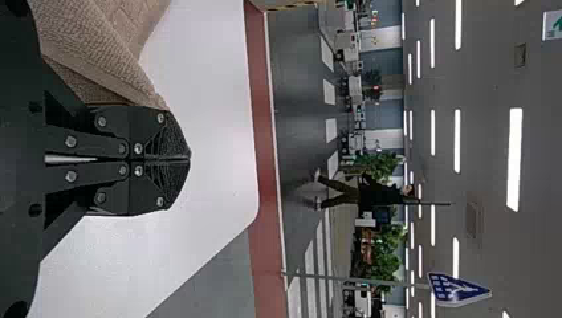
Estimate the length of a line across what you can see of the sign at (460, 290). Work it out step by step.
Physical span ~ 50.4 cm
Edge pixels: (432, 290), (489, 290)
Span in the image = 489 - 432 = 57 px
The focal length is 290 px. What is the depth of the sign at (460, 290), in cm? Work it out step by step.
Distance from the camera = focal length * physical span / span in the image = 290 * 50.4 / 57 = 256.4 cm
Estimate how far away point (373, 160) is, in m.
9.126
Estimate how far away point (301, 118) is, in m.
4.499
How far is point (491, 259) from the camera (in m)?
4.237
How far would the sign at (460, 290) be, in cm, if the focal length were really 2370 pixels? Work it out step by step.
Distance from the camera = focal length * physical span / span in the image = 2370 * 50.4 / 57 = 2095.6 cm
